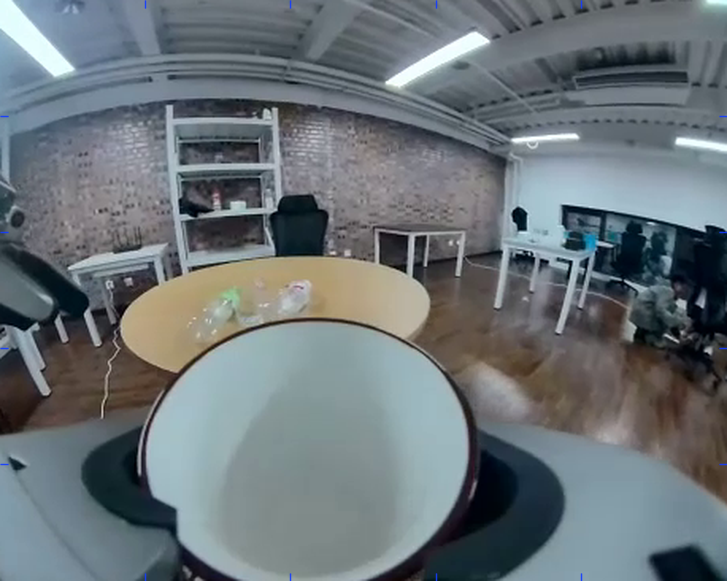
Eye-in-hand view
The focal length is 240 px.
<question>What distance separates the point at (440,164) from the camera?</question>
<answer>~4.0 metres</answer>
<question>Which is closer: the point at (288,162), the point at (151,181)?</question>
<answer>The point at (151,181)</answer>
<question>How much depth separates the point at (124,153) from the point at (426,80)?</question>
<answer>~1.1 metres</answer>
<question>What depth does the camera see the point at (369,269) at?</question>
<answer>~1.0 metres</answer>
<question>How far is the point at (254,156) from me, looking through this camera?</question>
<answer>~2.4 metres</answer>
